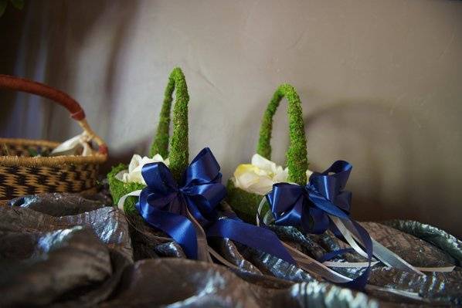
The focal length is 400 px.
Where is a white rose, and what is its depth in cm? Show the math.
Pixel: (260, 175)
Opposite edges: (232, 177), (312, 172)
Size in the image = √((312 - 232)² + (177 - 172)²) = 80 px
Physical size ≈ 11.7 cm
Distance = focal length × physical size / size in the image = 400 × 11.7 / 80 = 58.5 cm
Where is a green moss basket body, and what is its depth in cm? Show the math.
Pixel: (123, 189)
Opposite edges: (113, 167), (134, 213)
Size in the image = √((134 - 113)² + (213 - 167)²) = 51 px
Physical size ≈ 6.8 cm
Distance = focal length × physical size / size in the image = 400 × 6.8 / 51 = 53.3 cm
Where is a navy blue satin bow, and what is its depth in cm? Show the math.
Pixel: (199, 206)
Opposite edges: (142, 174), (293, 260)
Size in the image = √((293 - 142)² + (260 - 174)²) = 174 px
Physical size ≈ 21.7 cm
Distance = focal length × physical size / size in the image = 400 × 21.7 / 174 = 49.9 cm
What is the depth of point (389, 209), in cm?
71.1
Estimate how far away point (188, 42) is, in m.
0.750
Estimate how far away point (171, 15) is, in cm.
75.6
